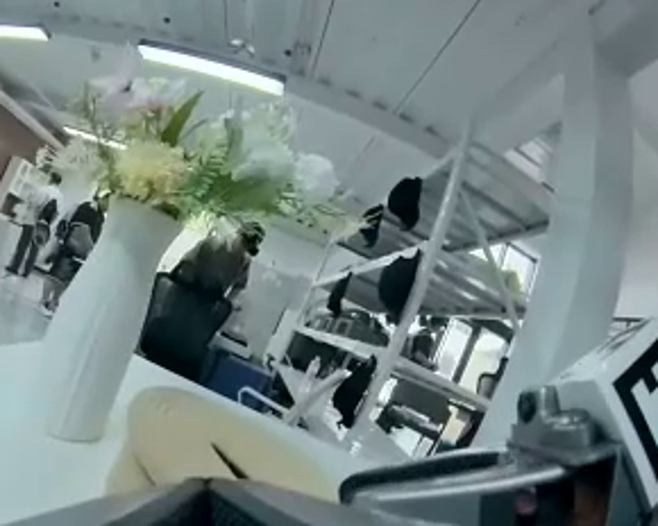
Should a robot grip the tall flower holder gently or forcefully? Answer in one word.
Gently
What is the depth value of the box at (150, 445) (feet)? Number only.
0.6
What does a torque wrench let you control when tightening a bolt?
How much torque is applied
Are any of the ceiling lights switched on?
Yes, they are lit
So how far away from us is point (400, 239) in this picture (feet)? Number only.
7.0
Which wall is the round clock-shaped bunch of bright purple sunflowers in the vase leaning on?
The flowers are pale, not bright purple
